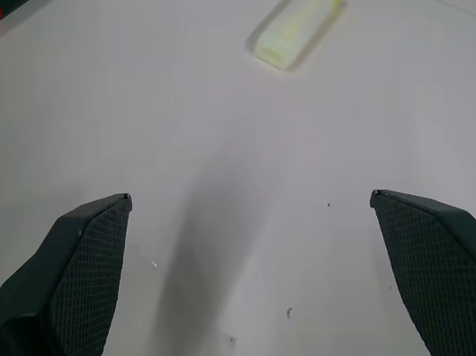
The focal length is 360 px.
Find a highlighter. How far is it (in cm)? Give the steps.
Pixel: (299, 25)
Opposite edges: (285, 5), (317, 32)
Span in the image = sqrt((317 - 285)^2 + (32 - 5)^2) = 42 px
True span: about 2.6 cm
Distance from the camera = focal length * true span / span in the image = 360 * 2.6 / 42 = 22.3 cm
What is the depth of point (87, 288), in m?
0.07
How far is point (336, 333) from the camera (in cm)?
12.9
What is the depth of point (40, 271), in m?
0.06
